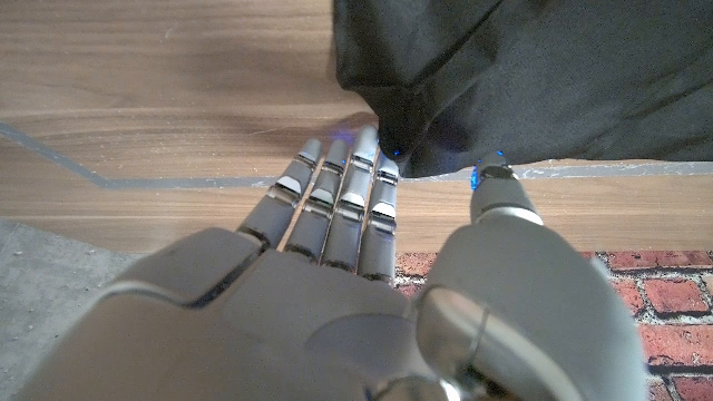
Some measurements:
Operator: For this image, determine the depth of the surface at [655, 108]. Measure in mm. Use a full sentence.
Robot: The image puts the surface at [655, 108] at a depth of 150mm.
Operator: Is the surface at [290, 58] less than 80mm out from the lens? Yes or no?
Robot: no
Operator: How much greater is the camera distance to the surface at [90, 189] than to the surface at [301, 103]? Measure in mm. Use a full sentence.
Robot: The surface at [90, 189] is farther from the camera than the surface at [301, 103] by 102mm.
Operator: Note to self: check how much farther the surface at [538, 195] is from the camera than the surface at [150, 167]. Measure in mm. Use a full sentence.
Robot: The depth of the surface at [538, 195] exceeds that of the surface at [150, 167] by 43mm.
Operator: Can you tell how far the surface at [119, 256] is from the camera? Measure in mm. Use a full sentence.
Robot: In this image, the depth of the surface at [119, 256] is roughly 479mm.
